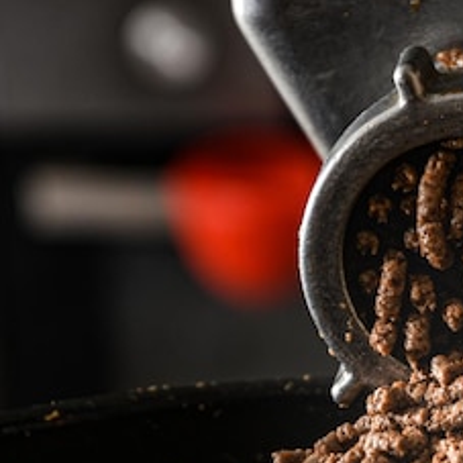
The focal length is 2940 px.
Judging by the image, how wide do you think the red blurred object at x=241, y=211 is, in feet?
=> 0.3 feet
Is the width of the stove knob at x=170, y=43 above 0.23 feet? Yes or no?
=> No
